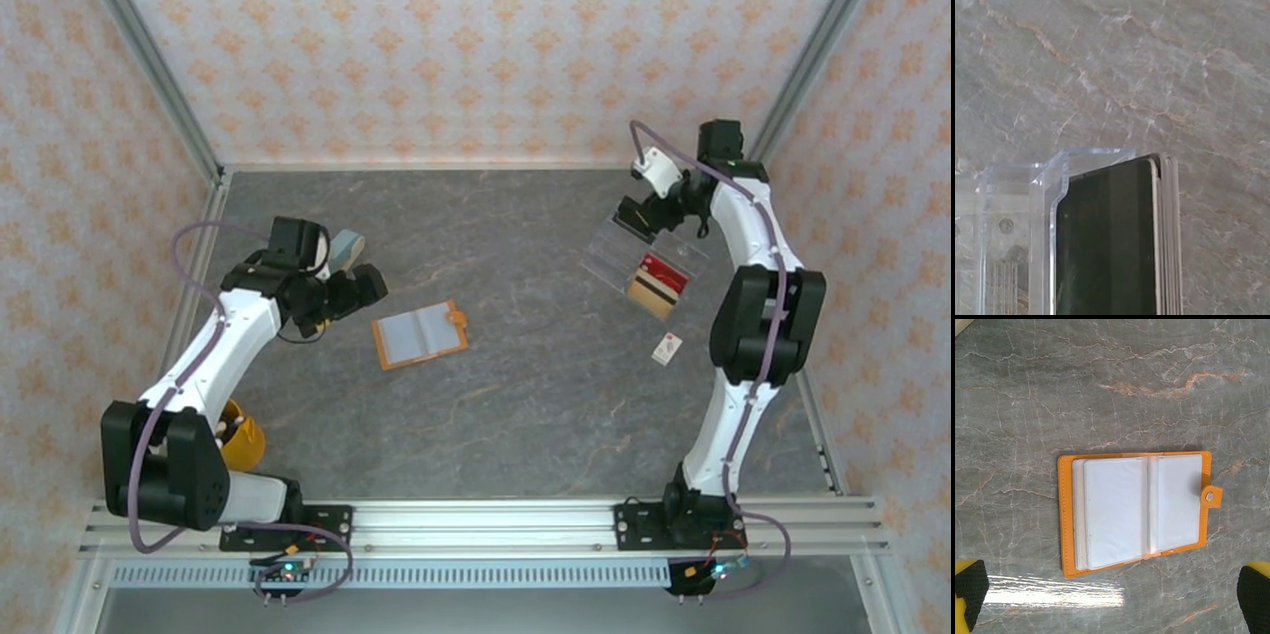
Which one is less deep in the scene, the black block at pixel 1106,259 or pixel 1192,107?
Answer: black block at pixel 1106,259
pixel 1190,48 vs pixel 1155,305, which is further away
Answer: pixel 1190,48
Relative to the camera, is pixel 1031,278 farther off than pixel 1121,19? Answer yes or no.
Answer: no
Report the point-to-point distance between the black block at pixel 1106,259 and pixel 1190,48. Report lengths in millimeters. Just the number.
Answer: 182
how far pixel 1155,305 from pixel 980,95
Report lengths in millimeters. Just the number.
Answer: 169
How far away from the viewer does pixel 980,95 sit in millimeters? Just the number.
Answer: 240
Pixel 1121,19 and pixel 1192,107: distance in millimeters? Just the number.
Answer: 66
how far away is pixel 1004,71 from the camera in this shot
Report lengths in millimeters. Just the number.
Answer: 246
